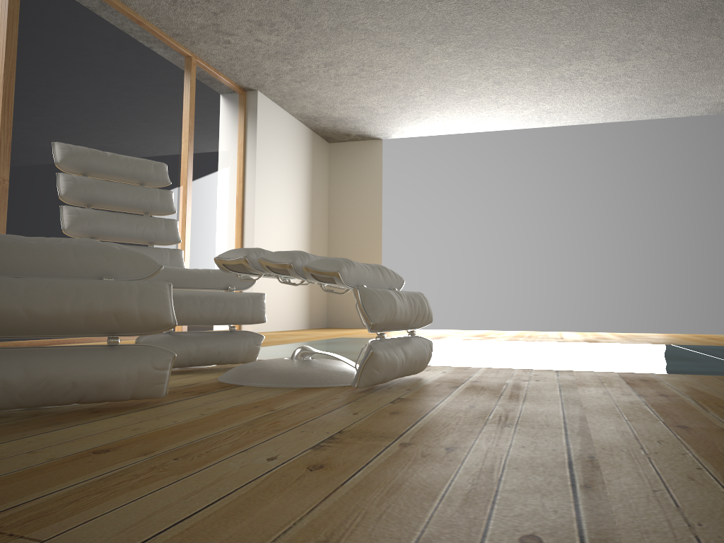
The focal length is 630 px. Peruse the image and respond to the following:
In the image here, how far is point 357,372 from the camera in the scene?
1770mm

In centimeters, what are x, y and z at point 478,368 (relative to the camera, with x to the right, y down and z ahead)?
(48, 48, 258)

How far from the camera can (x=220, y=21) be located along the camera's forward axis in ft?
15.9

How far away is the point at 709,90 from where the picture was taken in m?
6.25

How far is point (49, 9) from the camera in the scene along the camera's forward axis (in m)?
3.93

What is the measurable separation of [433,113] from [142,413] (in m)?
6.13

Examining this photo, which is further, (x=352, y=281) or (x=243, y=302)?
(x=243, y=302)

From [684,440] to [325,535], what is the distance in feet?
2.66

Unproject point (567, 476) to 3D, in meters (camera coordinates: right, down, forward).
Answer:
(0.29, 0.32, 0.90)

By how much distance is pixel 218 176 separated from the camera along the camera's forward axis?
19.3 ft

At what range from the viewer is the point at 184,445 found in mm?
1078

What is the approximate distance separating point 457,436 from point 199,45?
4.89m

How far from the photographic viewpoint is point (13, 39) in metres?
3.64

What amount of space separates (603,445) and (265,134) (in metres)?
5.82

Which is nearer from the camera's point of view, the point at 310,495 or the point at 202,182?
the point at 310,495

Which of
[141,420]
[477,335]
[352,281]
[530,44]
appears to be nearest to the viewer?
[141,420]

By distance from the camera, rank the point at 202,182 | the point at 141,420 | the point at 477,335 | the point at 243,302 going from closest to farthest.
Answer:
1. the point at 141,420
2. the point at 243,302
3. the point at 202,182
4. the point at 477,335

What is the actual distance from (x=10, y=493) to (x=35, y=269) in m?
0.79

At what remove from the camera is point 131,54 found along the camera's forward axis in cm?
470

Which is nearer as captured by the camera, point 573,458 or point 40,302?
point 573,458

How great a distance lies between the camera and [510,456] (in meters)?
1.02

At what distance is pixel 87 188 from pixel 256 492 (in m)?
2.31

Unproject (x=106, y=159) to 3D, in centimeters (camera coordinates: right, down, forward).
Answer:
(-118, -43, 290)
